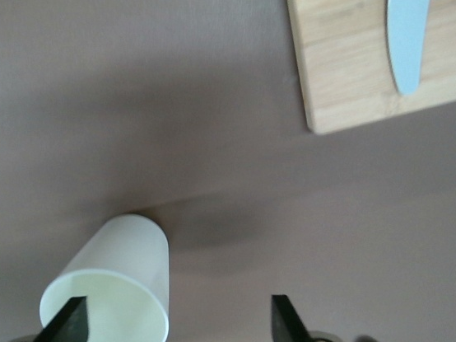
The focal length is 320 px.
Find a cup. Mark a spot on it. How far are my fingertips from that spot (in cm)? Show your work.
Where the fingertips would meet: pixel (179, 301), depth ~ 16.4 cm
Cup: pixel (120, 269), depth ~ 17.8 cm
Ahead = object depth - fingertip depth = 17.8 - 16.4 = 1.4 cm
Right of the fingertips ~ -3.4 cm
Down from the fingertips ~ -1.2 cm
Total distance = sqrt(ahead**2 + right**2 + down**2) = sqrt(1.4**2 + (-3.4)**2 + (-1.2)**2) = 3.9 cm
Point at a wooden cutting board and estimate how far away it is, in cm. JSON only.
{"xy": [338, 21], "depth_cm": 18.1}
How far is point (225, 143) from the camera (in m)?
0.223
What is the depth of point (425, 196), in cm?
23.5
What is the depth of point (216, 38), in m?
0.196
